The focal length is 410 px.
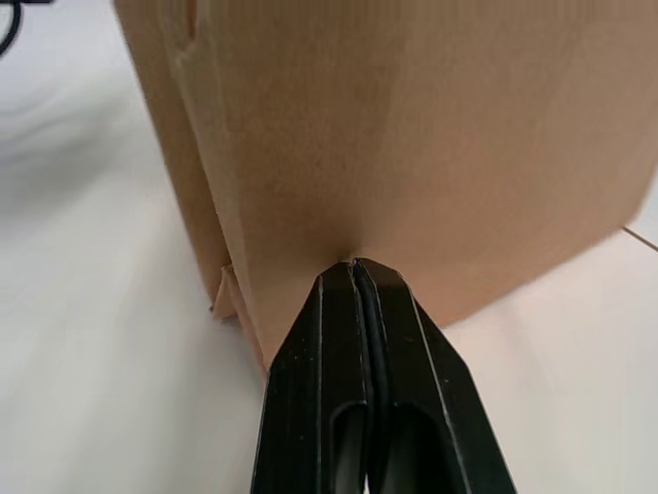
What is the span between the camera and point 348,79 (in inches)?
2.57

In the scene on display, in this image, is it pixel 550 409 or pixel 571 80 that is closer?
pixel 571 80

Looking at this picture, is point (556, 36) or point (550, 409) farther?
point (550, 409)

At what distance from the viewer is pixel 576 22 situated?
80 mm

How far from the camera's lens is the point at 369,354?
6.4 cm

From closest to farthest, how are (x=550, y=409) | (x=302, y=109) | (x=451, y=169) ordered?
1. (x=302, y=109)
2. (x=451, y=169)
3. (x=550, y=409)

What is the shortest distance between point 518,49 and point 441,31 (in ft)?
0.066

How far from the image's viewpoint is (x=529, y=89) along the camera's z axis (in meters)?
0.086

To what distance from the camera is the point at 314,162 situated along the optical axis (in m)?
0.073

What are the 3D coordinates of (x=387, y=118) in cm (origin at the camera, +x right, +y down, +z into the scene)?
(1.1, -2.3, 7.3)

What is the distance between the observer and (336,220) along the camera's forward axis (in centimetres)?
8.5

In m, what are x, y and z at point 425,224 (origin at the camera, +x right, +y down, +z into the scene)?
(0.024, -0.005, 0.098)

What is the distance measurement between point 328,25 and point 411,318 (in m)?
0.047

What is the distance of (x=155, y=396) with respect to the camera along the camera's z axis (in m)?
0.153

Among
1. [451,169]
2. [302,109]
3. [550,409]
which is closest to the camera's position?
[302,109]

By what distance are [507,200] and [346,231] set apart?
49 mm

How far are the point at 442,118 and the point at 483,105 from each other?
10 millimetres

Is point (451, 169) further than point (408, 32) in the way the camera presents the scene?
Yes

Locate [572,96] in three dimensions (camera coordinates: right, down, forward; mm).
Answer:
(58, -35, 93)

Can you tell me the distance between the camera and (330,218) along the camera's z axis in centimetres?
8.4

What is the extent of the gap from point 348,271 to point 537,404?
0.367ft

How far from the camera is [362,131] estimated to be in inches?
2.86

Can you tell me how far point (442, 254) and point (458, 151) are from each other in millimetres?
32
